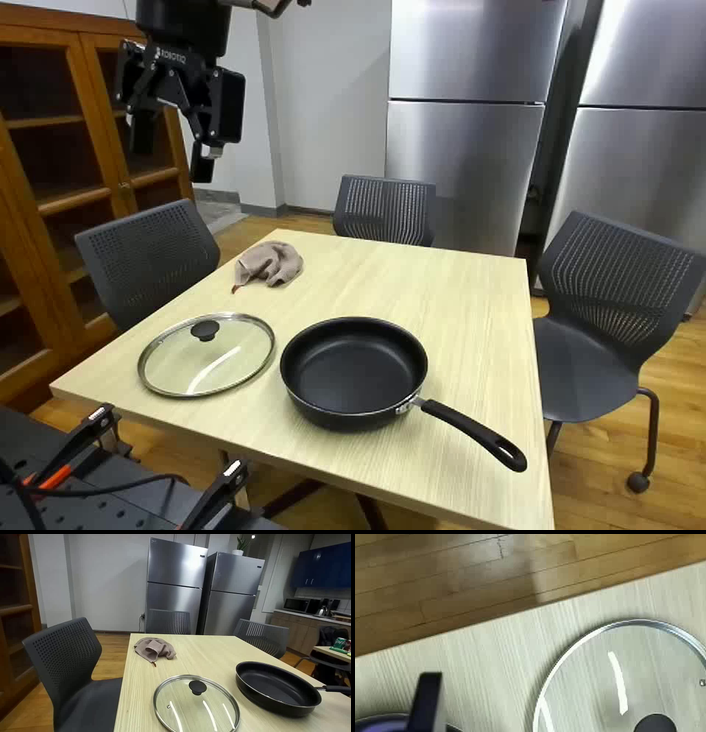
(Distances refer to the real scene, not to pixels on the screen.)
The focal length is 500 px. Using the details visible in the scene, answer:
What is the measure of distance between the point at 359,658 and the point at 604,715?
0.321m

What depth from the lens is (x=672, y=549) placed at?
4.717 ft

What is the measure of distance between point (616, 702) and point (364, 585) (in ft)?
2.593

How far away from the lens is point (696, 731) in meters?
0.711

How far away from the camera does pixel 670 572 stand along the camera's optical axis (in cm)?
66.4

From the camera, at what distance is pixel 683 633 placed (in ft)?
2.196

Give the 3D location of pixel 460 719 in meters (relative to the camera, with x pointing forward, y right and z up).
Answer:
(0.612, -0.086, -0.106)

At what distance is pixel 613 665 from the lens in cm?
66.4

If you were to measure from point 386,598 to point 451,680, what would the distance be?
2.323ft

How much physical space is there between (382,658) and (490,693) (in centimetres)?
13.9

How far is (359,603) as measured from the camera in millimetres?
1225

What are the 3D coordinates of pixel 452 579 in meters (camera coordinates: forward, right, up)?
(1.281, -0.201, 0.137)

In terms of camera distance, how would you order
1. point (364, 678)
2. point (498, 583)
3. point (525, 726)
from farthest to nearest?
1. point (498, 583)
2. point (525, 726)
3. point (364, 678)

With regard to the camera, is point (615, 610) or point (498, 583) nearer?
point (615, 610)

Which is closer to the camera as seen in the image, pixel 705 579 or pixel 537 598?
pixel 705 579

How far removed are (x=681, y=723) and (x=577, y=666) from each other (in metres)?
0.173

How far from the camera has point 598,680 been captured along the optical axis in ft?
2.165

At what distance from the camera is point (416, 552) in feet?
4.100

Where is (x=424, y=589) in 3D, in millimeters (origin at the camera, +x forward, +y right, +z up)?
(1265, -271, 111)

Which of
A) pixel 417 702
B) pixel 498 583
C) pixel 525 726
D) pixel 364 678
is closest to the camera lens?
pixel 417 702

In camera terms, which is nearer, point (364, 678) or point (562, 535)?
point (364, 678)

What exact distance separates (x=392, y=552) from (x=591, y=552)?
52.7 centimetres

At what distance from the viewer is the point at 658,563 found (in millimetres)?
1429
